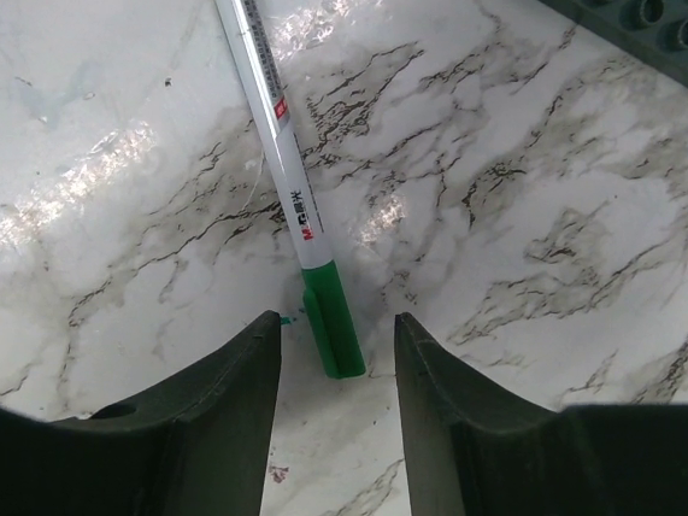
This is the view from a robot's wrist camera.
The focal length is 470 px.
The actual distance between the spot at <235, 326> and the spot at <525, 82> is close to 12.4 cm.
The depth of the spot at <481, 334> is 17.4 cm.
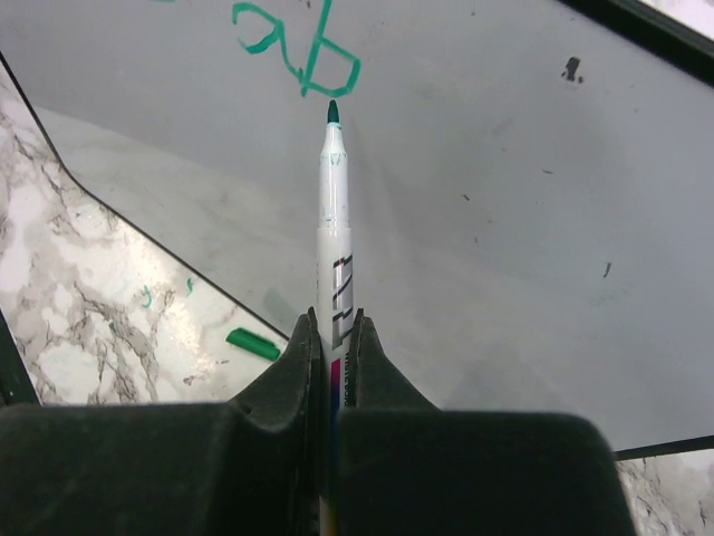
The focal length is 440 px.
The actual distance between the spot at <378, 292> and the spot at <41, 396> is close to 29.9 cm.
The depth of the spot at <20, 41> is 24.1 cm.
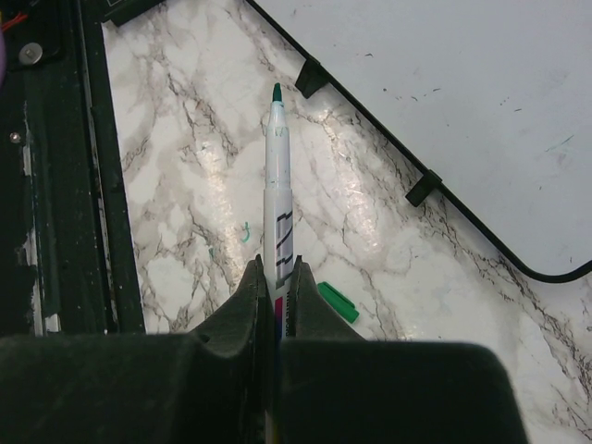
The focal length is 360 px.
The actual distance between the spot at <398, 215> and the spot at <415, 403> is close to 28.6 cm.
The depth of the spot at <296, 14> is 32.8 cm.
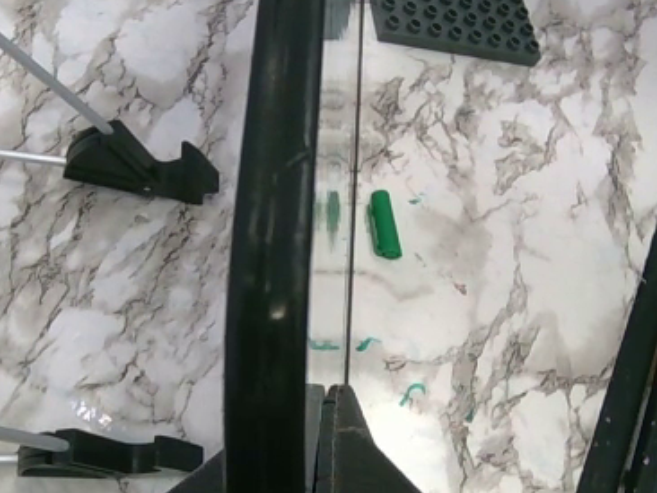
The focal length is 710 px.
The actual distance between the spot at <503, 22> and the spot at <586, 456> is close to 31.4 cm.
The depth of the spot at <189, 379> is 33.1 cm.
